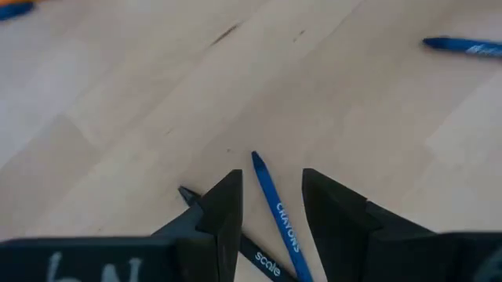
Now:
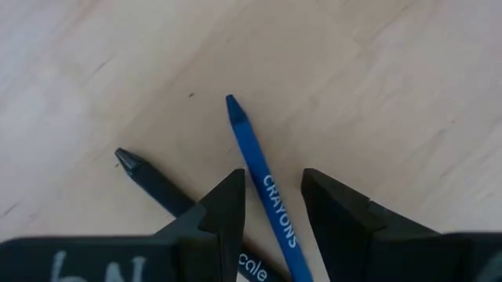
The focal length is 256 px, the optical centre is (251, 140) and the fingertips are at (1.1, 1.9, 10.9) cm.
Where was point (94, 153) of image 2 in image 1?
[162, 189]
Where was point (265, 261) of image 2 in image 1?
[277, 261]
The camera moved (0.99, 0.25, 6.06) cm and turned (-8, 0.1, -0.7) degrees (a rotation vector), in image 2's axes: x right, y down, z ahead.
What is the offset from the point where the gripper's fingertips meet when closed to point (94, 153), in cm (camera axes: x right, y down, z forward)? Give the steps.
In image 1: (162, 189)
Lens distortion: small
Corrected for the turn = (162, 189) rotated by (8, -0.1, 0.7) degrees = (163, 152)
Parallax in x = 163 − 94 = 69 px
Pixels from centre = 163 − 251 = -88 px
Depth = (focal length × move right − pixels from centre × move ahead) ÷ parallax = (256 × 0.99 − (-88) × 6.06) ÷ 69 = (253.44 − (-533.28)) ÷ 69 = 786.72 ÷ 69 = 11.4 cm
Right of the camera = (x − centre x) × depth ÷ focal length = (94 − 251) × 11.4 ÷ 256 = -7.0 cm
Down from the camera = (y − centre y) × depth ÷ focal length = (153 − 140) × 11.4 ÷ 256 = 0.6 cm
From the fingertips = (right, down, depth) − fingertips = (-7.0, 0.6, 11.4) − (1.1, 1.9, 10.9) = (-8.1, -1.3, 0.5) cm
Between the fingers? no
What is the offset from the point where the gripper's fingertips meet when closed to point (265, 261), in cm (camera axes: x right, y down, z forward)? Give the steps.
In image 1: (277, 261)
Lens distortion: small
Corrected for the turn = (277, 261) rotated by (8, -0.1, 0.7) degrees = (274, 220)
Parallax in y = 220 − 261 = -41 px
Pixels from centre = 220 − 140 = 80 px
Depth = (focal length × move down − pixels from centre × move ahead) ÷ parallax = (256 × 0.25 − 80 × 6.06) ÷ (-41) = (64 − 484.8) ÷ (-41) = -420.8 ÷ (-41) = 10.3 cm
Right of the camera = (x − centre x) × depth ÷ focal length = (265 − 251) × 10.3 ÷ 256 = 0.6 cm
Down from the camera = (y − centre y) × depth ÷ focal length = (261 − 140) × 10.3 ÷ 256 = 4.9 cm
From the fingertips = (right, down, depth) − fingertips = (0.6, 4.9, 10.3) − (1.1, 1.9, 10.9) = (-0.5, 3.0, -0.6) cm
Between the fingers? no
